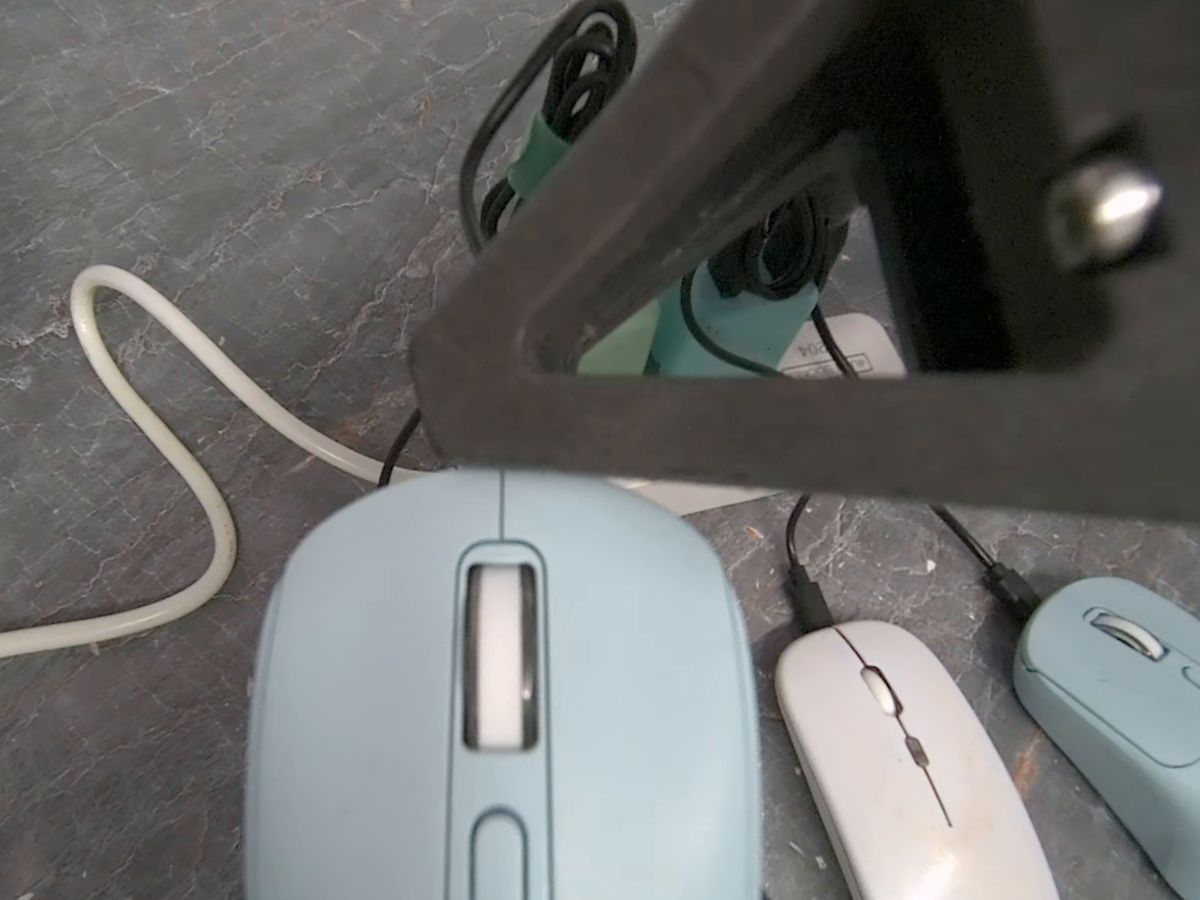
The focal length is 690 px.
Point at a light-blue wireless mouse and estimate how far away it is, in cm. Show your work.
Pixel: (502, 733)
Edge pixels: (245, 823), (760, 823)
Size in the image = 760 - 245 = 515 px
Actual size: about 5.5 cm
Depth = focal length * actual size / size in the image = 690 * 5.5 / 515 = 7.4 cm
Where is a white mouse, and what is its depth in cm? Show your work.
Pixel: (925, 814)
Edge pixels: (840, 860), (1016, 790)
Size in the image = sqrt((1016 - 840)^2 + (860 - 790)^2) = 189 px
Actual size: about 5.5 cm
Depth = focal length * actual size / size in the image = 690 * 5.5 / 189 = 20.1 cm
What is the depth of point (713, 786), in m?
0.071
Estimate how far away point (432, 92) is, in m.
0.338
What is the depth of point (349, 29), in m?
0.355
